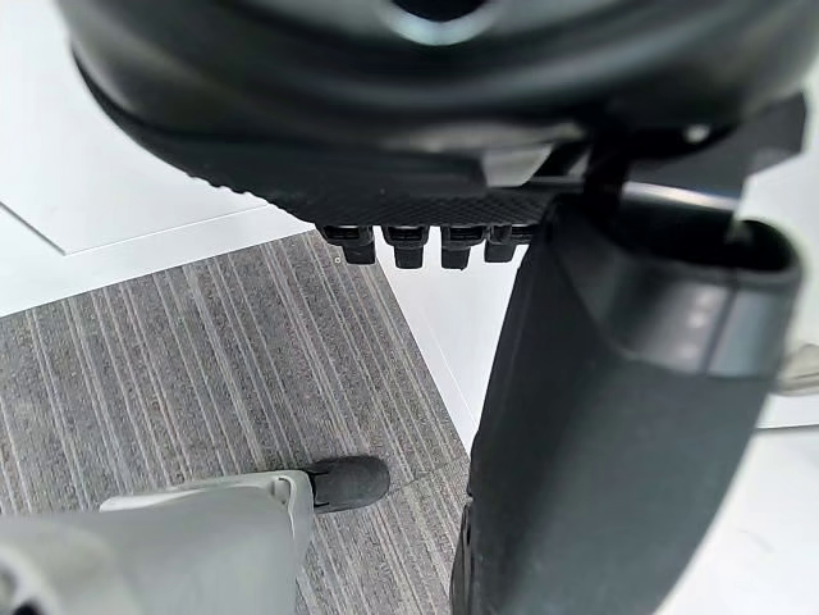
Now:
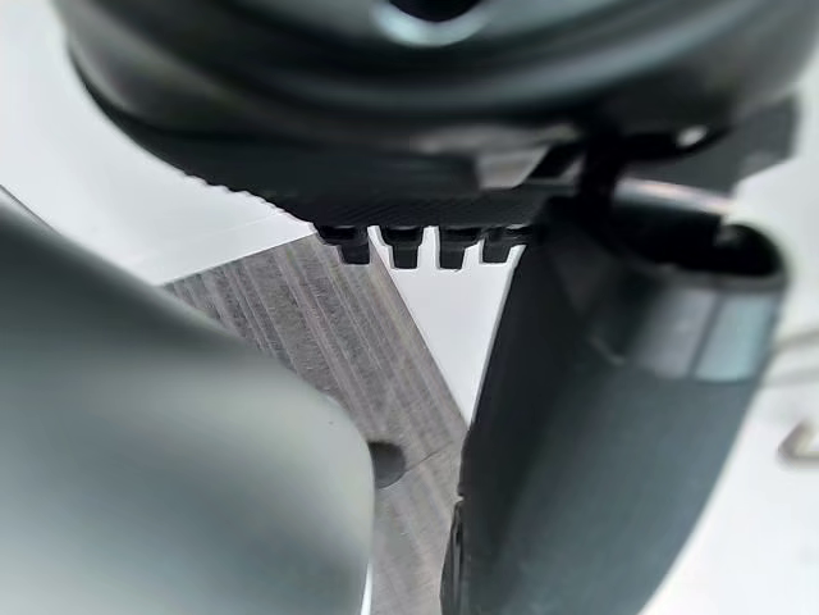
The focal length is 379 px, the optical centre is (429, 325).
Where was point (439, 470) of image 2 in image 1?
[427, 496]
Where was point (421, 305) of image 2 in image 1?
[417, 311]
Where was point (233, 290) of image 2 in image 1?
[216, 286]
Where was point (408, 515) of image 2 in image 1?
[389, 545]
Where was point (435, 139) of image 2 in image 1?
moved
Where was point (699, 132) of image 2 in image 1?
moved
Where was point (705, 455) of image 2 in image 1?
moved
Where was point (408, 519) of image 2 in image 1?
[388, 550]
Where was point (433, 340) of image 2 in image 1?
[428, 349]
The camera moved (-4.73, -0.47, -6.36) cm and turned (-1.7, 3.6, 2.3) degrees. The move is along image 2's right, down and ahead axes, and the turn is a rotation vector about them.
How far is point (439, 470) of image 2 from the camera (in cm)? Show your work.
Match in image 1: (427, 496)
Lens distortion: small
With the camera's turn undone = (427, 496) rotated by (1.7, -3.6, -2.3) degrees = (410, 483)
Disparity in x = 410 - 439 = -29 px
Pixels from centre = 410 - 429 = -19 px
Depth = (focal length * move right - pixels from centre * move ahead) / disparity = (379 * (-4.73) - (-19) * (-6.36)) / (-29) = (-1792.67 - 120.84) / (-29) = -1913.51 / (-29) = 66.0 cm
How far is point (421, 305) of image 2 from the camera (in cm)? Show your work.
Match in image 1: (417, 311)
Lens distortion: small
With the camera's turn undone = (417, 311) rotated by (1.7, -3.6, -2.3) degrees = (392, 301)
Disparity in x = 392 - 421 = -29 px
Pixels from centre = 392 - 429 = -37 px
Depth = (focal length * move right - pixels from centre * move ahead) / disparity = (379 * (-4.73) - (-37) * (-6.36)) / (-29) = (-1792.67 - 235.32) / (-29) = -2027.99 / (-29) = 69.9 cm
